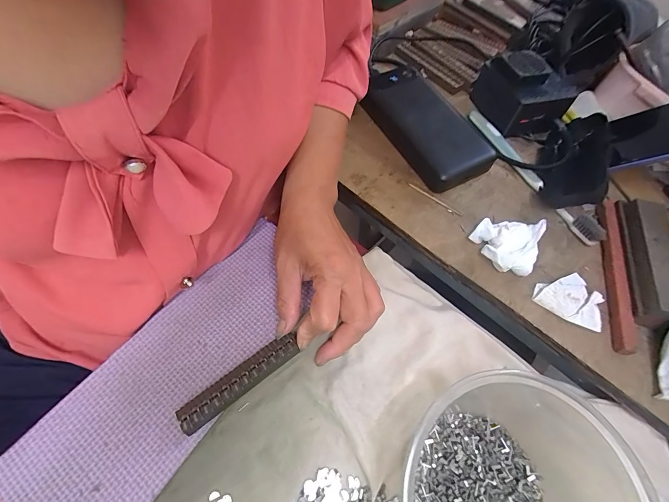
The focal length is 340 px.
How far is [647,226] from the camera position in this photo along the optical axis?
297mm

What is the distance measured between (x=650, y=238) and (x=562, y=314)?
4.09 inches

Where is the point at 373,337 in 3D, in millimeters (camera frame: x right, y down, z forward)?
(33, 72, 284)

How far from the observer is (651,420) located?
0.253 m

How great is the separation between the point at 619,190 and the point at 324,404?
367mm

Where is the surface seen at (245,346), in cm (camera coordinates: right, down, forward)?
(-7.3, 7.8, 27.6)

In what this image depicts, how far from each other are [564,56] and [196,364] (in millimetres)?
509

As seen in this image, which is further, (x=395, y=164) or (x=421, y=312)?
(x=395, y=164)

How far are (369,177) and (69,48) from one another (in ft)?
0.783

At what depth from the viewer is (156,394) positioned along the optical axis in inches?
10.02

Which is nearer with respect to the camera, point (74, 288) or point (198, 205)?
point (198, 205)

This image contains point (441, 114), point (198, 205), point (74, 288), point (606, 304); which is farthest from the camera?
point (441, 114)

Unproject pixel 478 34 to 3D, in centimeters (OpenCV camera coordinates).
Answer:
(18.9, -28.4, 44.4)

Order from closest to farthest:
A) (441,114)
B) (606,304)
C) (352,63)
(606,304) → (352,63) → (441,114)

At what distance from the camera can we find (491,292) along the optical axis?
28.3 cm

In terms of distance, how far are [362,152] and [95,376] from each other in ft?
0.992

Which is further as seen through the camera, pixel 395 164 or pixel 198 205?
pixel 395 164

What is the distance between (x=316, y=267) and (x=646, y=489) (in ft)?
0.750

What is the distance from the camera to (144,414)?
0.248m

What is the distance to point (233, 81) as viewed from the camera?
0.622 ft

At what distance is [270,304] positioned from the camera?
294 mm

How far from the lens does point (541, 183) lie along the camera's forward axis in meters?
0.334

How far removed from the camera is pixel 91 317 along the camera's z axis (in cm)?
27.4
